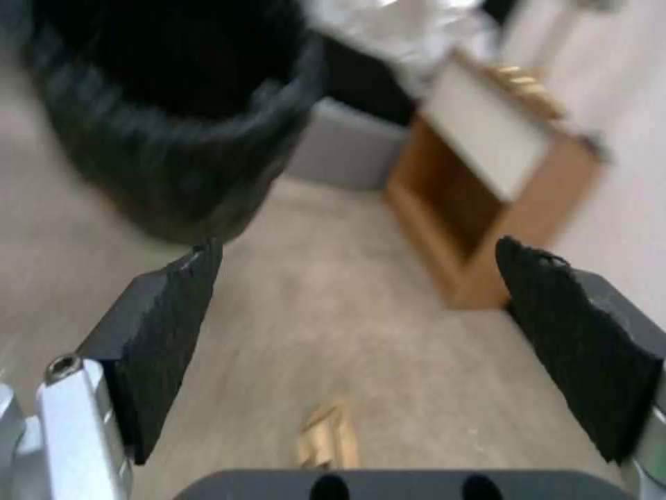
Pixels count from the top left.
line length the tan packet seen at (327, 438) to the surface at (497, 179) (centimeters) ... 66.7
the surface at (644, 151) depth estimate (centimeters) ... 89.6
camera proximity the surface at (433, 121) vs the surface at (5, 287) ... surface at (5, 287)
